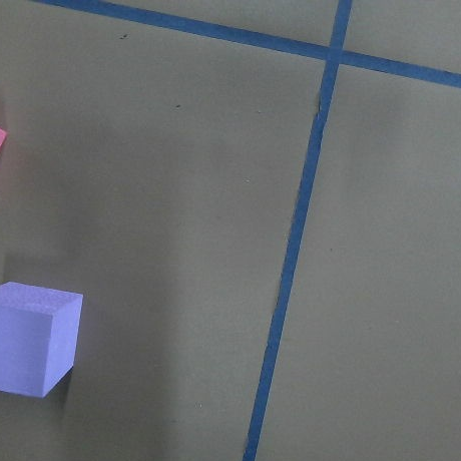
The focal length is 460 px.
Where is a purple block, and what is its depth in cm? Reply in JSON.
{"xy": [17, 338], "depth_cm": 31.3}
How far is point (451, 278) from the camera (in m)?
0.371
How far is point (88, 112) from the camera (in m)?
0.355
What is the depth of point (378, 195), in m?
0.363
